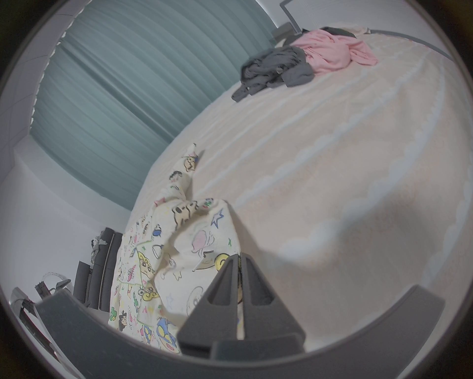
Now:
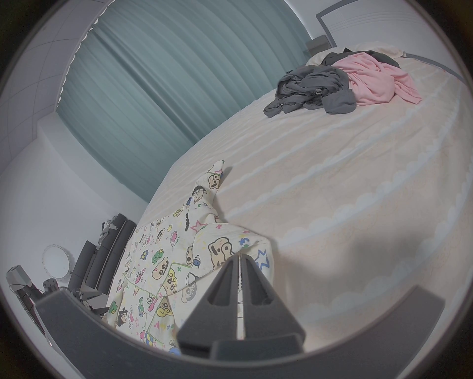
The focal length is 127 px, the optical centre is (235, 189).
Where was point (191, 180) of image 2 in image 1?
[169, 173]
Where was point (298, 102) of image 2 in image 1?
[262, 82]
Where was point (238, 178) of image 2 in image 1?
[211, 156]
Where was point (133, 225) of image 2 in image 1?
[121, 235]
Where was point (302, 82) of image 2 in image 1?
[263, 63]
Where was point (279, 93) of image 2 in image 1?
[243, 77]
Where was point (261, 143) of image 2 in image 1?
[231, 123]
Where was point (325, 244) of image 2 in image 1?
[291, 182]
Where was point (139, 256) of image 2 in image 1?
[128, 256]
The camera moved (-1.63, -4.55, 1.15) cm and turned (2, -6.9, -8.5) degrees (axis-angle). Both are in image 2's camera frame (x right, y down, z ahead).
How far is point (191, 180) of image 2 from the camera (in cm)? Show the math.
In image 1: (169, 173)
Lens distortion: too large to triangulate
Depth by eye ~ 47.0 cm
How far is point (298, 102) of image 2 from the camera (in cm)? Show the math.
In image 1: (262, 82)
Lens distortion: too large to triangulate
Depth by eye ~ 29.9 cm
